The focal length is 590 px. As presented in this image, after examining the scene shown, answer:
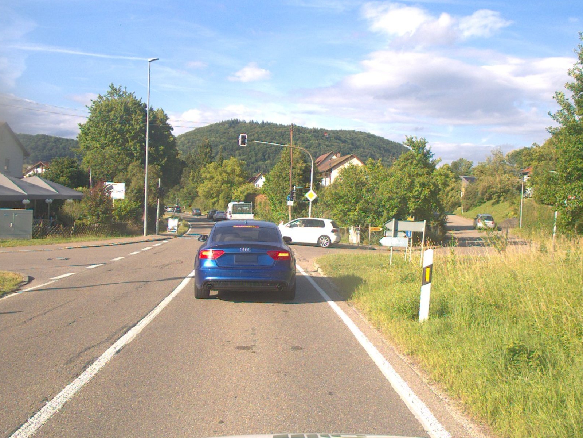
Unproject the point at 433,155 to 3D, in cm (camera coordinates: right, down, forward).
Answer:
(909, -385, 3755)

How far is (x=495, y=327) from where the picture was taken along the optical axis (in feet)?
23.2

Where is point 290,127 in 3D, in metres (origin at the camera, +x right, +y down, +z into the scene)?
(-0.13, -8.83, 59.46)

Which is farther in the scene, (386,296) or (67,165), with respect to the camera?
(67,165)

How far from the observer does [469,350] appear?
234 inches

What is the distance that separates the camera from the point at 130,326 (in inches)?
310

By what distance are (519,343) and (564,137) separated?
45.6 ft

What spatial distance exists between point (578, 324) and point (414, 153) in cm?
3127

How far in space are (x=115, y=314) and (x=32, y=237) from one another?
956 inches

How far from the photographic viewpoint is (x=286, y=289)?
33.3 ft

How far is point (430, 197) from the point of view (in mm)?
36049

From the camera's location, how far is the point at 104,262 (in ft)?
64.2

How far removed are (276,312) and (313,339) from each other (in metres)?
1.88

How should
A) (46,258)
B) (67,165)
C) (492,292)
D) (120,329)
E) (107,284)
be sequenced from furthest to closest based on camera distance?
1. (67,165)
2. (46,258)
3. (107,284)
4. (492,292)
5. (120,329)

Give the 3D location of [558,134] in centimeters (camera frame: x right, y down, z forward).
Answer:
(845, -256, 1869)

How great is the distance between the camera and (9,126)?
5878cm

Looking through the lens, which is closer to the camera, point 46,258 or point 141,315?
point 141,315

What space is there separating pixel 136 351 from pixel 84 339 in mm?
1022

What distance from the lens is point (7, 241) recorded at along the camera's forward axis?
98.1 feet

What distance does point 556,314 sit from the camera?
7744mm

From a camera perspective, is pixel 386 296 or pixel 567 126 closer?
pixel 386 296

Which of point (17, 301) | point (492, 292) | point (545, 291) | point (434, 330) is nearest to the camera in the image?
point (434, 330)

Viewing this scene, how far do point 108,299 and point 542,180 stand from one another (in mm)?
15435
